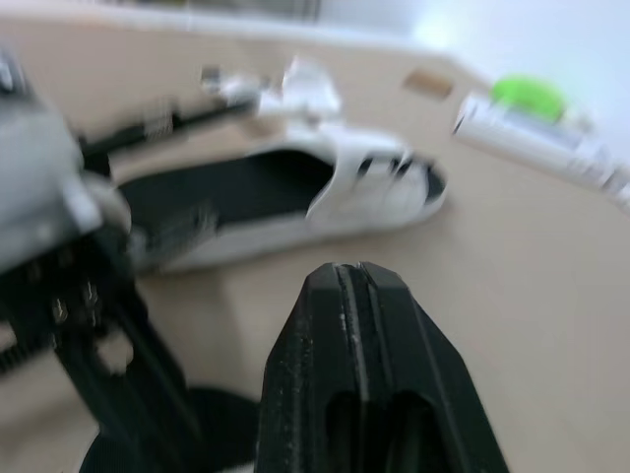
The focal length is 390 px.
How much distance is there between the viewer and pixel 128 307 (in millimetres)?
137

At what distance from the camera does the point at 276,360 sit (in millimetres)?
64

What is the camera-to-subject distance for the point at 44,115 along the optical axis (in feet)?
0.355

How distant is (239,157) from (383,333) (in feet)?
0.643

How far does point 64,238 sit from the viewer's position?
116 mm

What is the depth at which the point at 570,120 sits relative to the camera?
0.606 meters

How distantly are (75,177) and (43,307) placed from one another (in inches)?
1.67

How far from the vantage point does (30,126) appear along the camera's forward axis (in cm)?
10.5

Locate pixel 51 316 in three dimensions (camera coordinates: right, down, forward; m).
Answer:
(-0.084, 0.024, 0.122)

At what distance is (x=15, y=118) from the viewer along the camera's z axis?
103 millimetres

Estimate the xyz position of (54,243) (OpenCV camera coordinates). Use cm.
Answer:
(-7.8, 0.1, 11.4)

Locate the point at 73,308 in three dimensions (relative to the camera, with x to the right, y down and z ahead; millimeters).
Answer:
(-79, 23, 125)

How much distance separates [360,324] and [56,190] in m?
0.098

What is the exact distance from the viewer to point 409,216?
26.6 centimetres

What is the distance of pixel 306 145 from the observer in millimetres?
213
